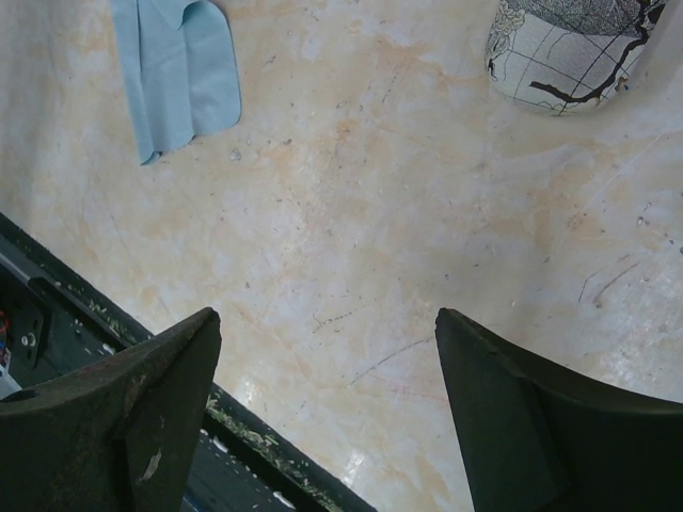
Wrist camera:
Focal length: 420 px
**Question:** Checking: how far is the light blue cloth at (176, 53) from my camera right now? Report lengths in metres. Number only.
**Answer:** 0.300

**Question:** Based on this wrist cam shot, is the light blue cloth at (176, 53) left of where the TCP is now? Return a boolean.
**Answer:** True

